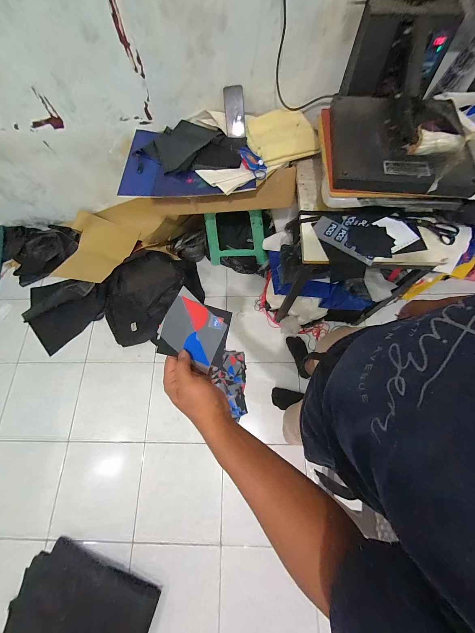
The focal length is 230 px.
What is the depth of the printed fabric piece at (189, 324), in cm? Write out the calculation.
Opposite edges: (188, 290), (156, 352)
Actual size: about 10.8 cm
Size in the image = sqrt((188 - 156)^2 + (352 - 290)^2) = 70 px
Depth = focal length * actual size / size in the image = 230 * 10.8 / 70 = 35.5 cm
